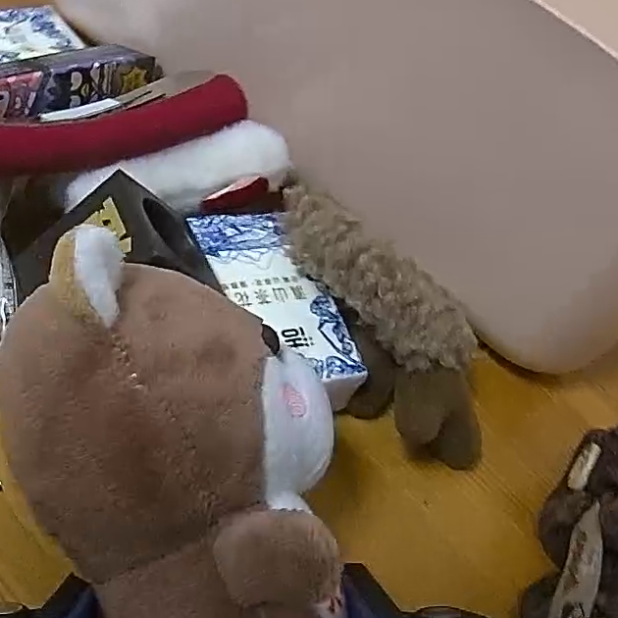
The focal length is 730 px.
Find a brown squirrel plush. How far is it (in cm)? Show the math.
Location: (160, 434)
Endpoints: (29, 507), (301, 491)
Size in pixels = √((301 − 29)² + (507 − 491)²) = 272 px
True size ≈ 4.3 cm
Depth = focal length × true size / size in pixels = 730 × 4.3 / 272 = 11.5 cm
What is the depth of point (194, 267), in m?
0.181
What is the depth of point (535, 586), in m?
0.203
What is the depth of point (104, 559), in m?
0.113
